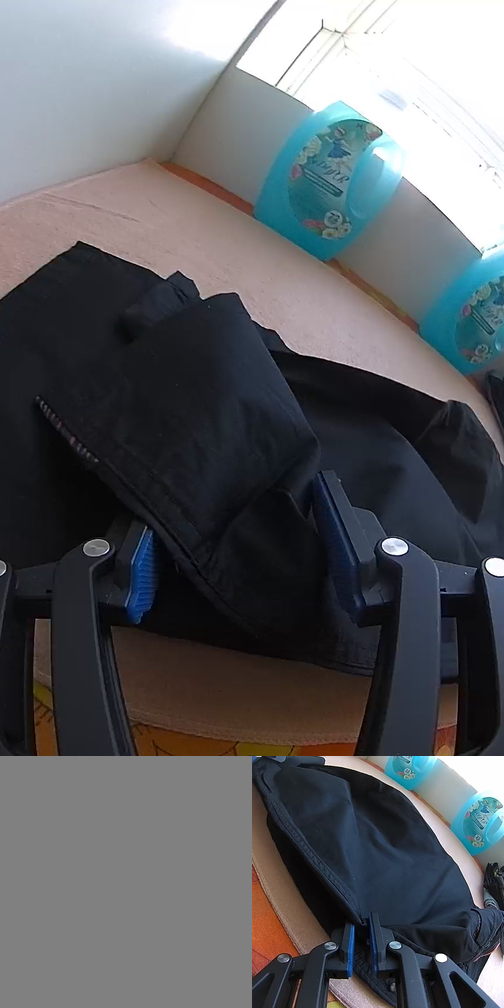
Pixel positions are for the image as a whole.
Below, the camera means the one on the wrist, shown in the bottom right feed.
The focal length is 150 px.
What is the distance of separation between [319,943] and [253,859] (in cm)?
10.7

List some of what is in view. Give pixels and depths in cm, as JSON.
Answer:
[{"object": "peach blanket", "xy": [270, 875], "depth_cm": 11.8}]

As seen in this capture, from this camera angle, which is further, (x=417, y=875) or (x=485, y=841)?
(x=485, y=841)

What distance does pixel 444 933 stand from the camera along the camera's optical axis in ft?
0.453

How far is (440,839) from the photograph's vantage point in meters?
0.349

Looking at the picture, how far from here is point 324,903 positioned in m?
0.129

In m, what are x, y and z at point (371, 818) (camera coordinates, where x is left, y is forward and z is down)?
(0.010, 0.228, -0.102)

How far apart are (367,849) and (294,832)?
93 millimetres

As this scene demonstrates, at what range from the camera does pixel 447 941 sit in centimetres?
13.8

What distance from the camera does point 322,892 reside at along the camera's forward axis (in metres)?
0.130

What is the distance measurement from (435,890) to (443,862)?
0.244ft

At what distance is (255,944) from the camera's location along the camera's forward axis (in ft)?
0.273

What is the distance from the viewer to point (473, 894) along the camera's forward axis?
0.995 feet

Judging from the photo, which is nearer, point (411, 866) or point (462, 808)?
point (411, 866)

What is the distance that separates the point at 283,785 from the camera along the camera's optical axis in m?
0.152

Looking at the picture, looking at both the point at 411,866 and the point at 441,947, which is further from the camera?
the point at 411,866

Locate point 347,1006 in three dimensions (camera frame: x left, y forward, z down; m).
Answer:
(0.022, 0.095, 0.107)

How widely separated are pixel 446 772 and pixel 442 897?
1.631 feet
